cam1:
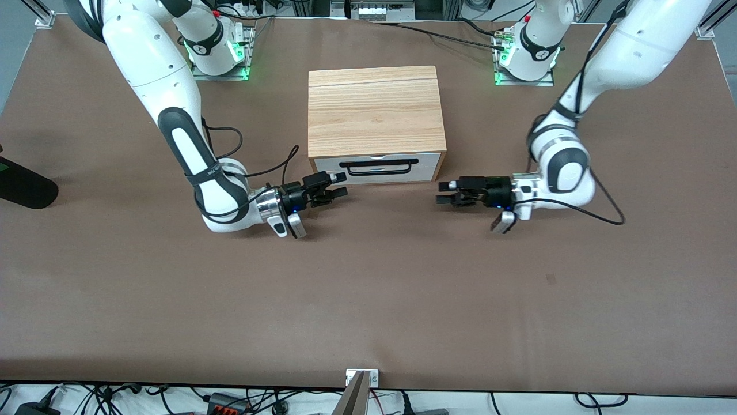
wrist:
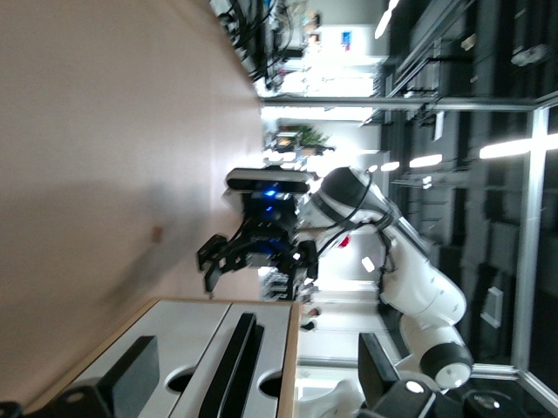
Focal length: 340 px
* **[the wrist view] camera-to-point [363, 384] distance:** 14 cm.
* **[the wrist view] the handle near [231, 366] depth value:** 28 cm.
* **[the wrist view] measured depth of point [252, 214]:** 49 cm.
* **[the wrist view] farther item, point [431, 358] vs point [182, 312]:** Point [431, 358].
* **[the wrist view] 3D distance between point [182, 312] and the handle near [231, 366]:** 17 cm.
